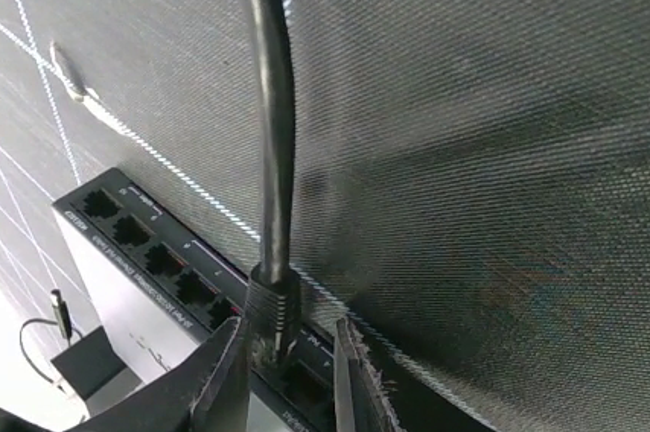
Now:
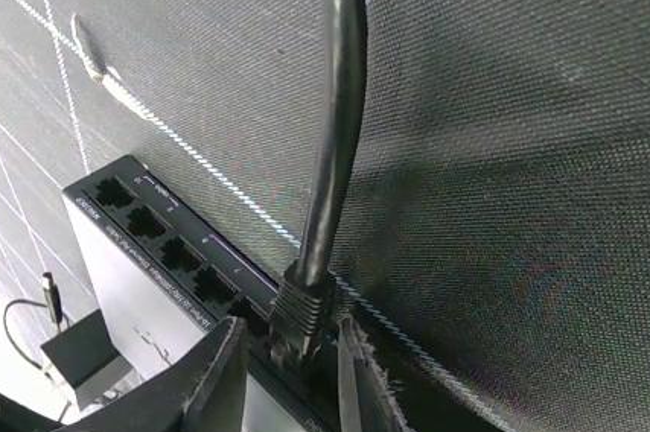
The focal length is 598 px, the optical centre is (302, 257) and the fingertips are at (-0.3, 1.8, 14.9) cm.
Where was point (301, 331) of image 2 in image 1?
[272, 328]
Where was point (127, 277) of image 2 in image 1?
[117, 286]
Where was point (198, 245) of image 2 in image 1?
[181, 250]
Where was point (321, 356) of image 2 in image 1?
[298, 352]
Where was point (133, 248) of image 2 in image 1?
[118, 256]
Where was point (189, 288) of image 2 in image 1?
[172, 292]
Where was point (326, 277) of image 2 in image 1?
[288, 274]
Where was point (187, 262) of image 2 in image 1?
[170, 267]
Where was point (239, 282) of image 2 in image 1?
[220, 284]
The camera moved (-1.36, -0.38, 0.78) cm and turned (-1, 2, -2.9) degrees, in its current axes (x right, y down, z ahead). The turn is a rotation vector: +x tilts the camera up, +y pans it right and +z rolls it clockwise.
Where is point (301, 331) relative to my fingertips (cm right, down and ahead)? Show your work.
In image 1: (272, 328)
Lens distortion: small
Corrected for the turn = (272, 328) rotated by (1, -2, 2.9) degrees = (248, 315)
Shift in x = 248 − 301 = -53 px
Pixels from centre = 248 − 302 = -54 px
Depth = (focal length × move right − pixels from centre × move ahead) ÷ shift = (598 × (-1.36) − (-54) × 0.78) ÷ (-53) = (-813.28 − (-42.12)) ÷ (-53) = -771.16 ÷ (-53) = 14.6 cm
Right of the camera = (x − centre x) × depth ÷ focal length = (301 − 302) × 14.6 ÷ 598 = 0.0 cm
Down from the camera = (y − centre y) × depth ÷ focal length = (331 − 257) × 14.6 ÷ 598 = 1.8 cm
Offset = (right, down, depth) − fingertips = (0.0, 1.8, 14.6) − (-0.3, 1.8, 14.9) = (0.3, 0.0, -0.3) cm
Between the fingers? yes
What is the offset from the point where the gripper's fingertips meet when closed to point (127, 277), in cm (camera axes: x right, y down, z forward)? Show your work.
In image 1: (117, 286)
Lens distortion: small
Corrected for the turn = (117, 286) rotated by (1, -2, 2.9) degrees = (93, 266)
Shift in x = 93 − 127 = -34 px
Pixels from centre = 93 − 302 = -209 px
Depth = (focal length × move right − pixels from centre × move ahead) ÷ shift = (598 × (-1.36) − (-209) × 0.78) ÷ (-34) = (-813.28 − (-163.02)) ÷ (-34) = -650.26 ÷ (-34) = 19.1 cm
Right of the camera = (x − centre x) × depth ÷ focal length = (127 − 302) × 19.1 ÷ 598 = -5.6 cm
Down from the camera = (y − centre y) × depth ÷ focal length = (277 − 257) × 19.1 ÷ 598 = 0.6 cm
Offset = (right, down, depth) − fingertips = (-5.6, 0.6, 19.1) − (-0.3, 1.8, 14.9) = (-5.3, -1.2, 4.2) cm
Between the fingers? no
